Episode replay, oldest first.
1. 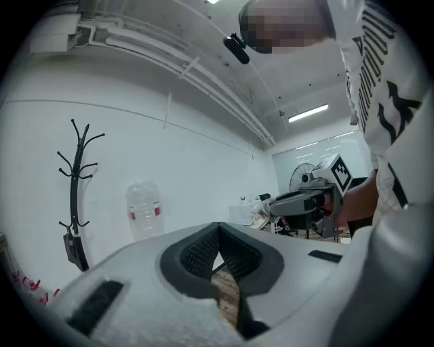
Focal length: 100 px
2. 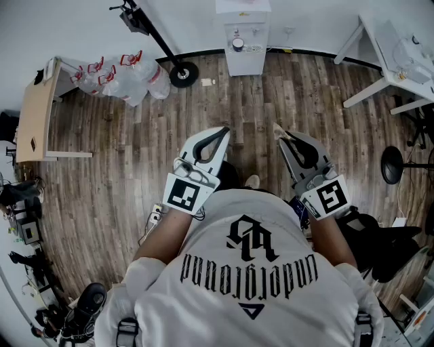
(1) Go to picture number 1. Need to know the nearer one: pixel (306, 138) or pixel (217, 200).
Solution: Pixel (217, 200)
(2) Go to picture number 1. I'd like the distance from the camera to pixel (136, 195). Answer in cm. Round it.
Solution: 62 cm
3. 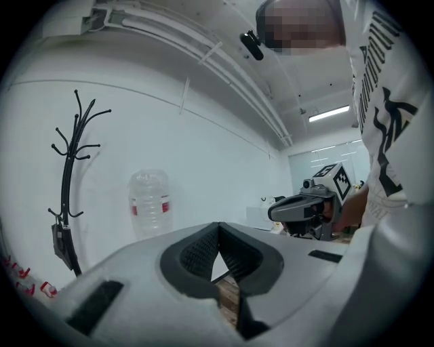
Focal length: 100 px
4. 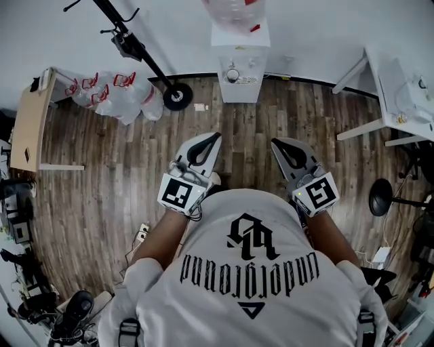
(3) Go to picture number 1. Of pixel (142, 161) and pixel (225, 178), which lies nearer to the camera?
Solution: Pixel (142, 161)
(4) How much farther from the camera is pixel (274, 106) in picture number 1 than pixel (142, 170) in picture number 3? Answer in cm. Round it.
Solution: 207 cm
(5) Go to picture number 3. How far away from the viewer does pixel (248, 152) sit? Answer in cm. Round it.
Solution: 180 cm
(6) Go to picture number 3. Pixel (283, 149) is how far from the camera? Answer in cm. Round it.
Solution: 337 cm
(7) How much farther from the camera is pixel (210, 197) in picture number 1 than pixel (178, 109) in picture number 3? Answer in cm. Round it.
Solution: 42 cm
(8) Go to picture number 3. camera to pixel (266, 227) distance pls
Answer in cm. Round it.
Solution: 93 cm
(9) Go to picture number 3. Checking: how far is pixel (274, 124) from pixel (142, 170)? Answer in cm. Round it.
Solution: 258 cm
